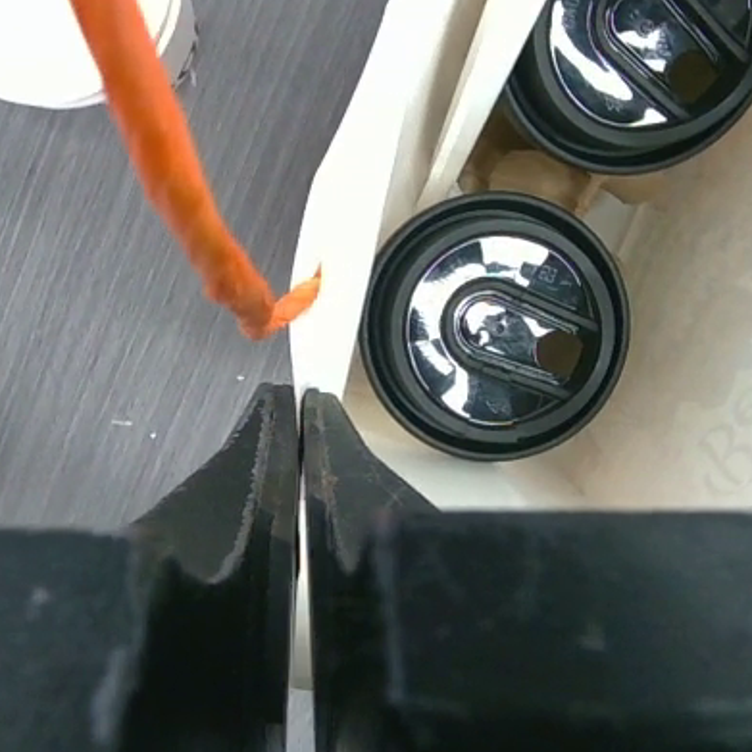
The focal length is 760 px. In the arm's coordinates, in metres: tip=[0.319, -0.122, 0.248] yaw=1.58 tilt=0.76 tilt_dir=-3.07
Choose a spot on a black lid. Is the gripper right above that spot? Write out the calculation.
Black lid: at (495, 331)
Spot straight below the gripper: (330, 292)
Error right in the image: about 0.056 m
Error up in the image: about 0.001 m
Image right, in the arm's axes = (cos(yaw), sin(yaw)) = (cos(1.58), sin(1.58)) = (-0.009, 1.000)
Image up, in the arm's axes = (-sin(yaw), cos(yaw)) = (-1.000, -0.009)
Move = error right * image right + error up * image up = 0.056 * (-0.009, 1.000) + 0.001 * (-1.000, -0.009) = (-0.002, 0.056) m
Target = tip + move = (0.319, -0.122) + (-0.002, 0.056) = (0.317, -0.066) m
Length of the move = sqrt((-0.002)^2 + 0.056^2) = 0.056 m
Lined up (within 0.02 m)? 0.056 >= 0.02, so no
